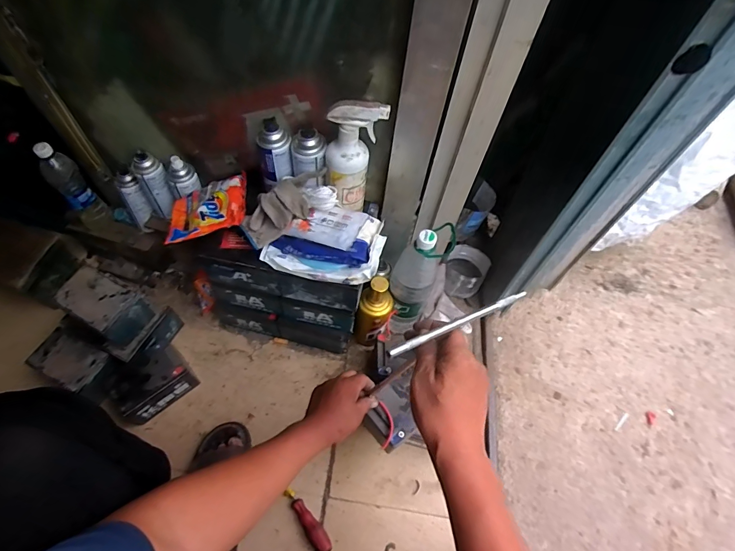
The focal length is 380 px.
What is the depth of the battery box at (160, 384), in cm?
82.6
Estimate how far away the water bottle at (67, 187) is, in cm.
83.2
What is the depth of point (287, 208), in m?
0.625
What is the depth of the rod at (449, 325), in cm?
37.7
